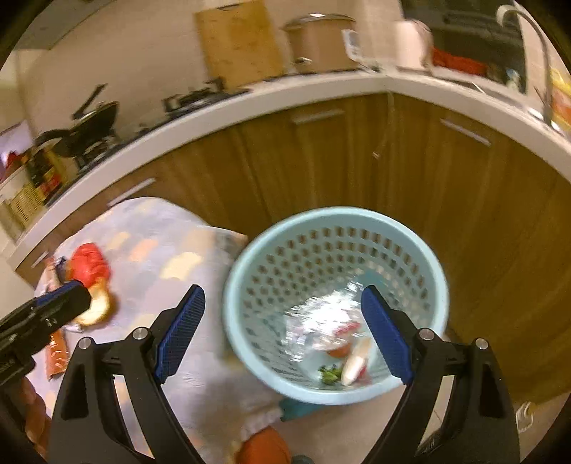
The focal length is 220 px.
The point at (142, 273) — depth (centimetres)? About 24.1 cm from the camera.
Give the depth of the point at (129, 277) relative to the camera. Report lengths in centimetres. Roughly 23.9 cm from the viewpoint.
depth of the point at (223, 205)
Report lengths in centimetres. About 55.1 cm from the camera.
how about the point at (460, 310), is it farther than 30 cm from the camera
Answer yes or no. Yes
